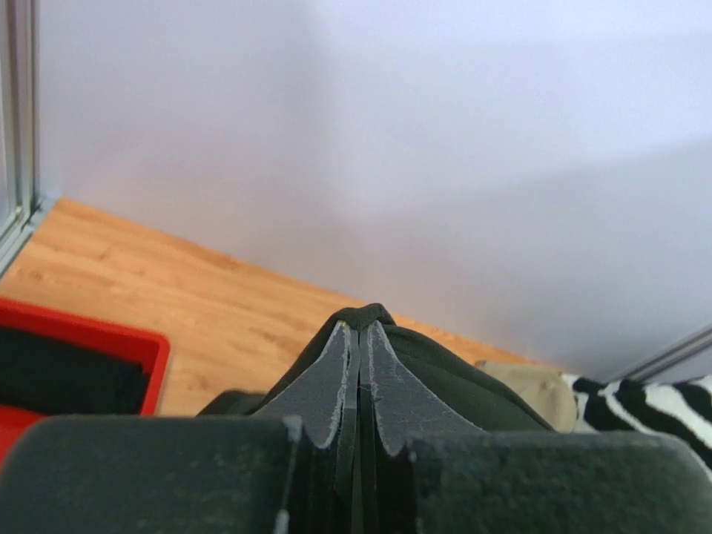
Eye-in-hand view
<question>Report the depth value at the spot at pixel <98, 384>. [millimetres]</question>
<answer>It's about 546 mm away.</answer>
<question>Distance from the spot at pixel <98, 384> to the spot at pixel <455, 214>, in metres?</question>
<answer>Roughly 0.531 m in a straight line.</answer>
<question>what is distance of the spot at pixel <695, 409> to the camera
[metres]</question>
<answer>About 0.774 m from the camera.</answer>
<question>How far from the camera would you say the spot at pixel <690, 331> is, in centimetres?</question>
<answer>About 92.9 cm.</answer>
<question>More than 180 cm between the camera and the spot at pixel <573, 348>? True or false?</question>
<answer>false</answer>
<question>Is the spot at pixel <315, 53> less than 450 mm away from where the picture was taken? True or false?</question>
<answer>false</answer>
